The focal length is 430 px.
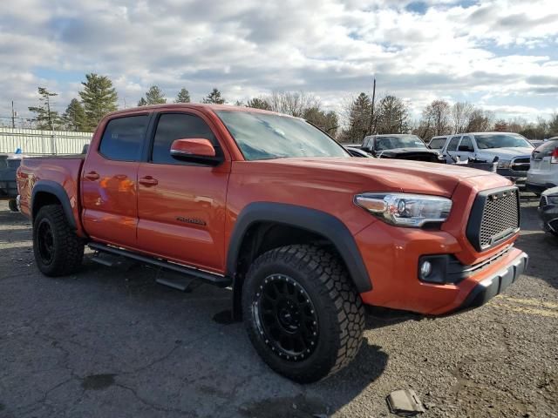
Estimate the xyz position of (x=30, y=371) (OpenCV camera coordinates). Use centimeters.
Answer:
(-169, 111, 292)

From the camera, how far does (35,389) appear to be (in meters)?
2.70

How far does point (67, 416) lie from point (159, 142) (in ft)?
7.61

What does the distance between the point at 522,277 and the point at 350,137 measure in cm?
5161

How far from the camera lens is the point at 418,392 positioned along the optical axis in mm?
2686

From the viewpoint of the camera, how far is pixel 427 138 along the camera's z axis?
60.5 m

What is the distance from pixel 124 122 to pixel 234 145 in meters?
1.75

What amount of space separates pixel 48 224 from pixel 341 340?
3.96 m

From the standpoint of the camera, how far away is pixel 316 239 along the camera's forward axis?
2.98 m

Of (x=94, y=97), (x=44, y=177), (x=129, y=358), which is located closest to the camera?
(x=129, y=358)

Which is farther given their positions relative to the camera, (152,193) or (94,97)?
(94,97)

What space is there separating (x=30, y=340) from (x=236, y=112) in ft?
8.21

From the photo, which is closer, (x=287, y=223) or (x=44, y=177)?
(x=287, y=223)

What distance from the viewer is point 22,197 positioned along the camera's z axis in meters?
5.75

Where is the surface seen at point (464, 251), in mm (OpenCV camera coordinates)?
(1065, 243, 2471)

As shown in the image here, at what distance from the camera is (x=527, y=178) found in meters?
9.69

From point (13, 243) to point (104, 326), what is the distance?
434cm

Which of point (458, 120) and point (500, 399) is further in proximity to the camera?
point (458, 120)

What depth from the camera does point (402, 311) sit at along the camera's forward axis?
99.9 inches

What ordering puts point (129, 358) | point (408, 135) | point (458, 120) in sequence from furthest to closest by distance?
point (458, 120) → point (408, 135) → point (129, 358)

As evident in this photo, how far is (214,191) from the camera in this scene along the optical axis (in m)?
3.24

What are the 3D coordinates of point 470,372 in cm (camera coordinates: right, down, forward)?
(130, 111, 292)

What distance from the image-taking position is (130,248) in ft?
13.8
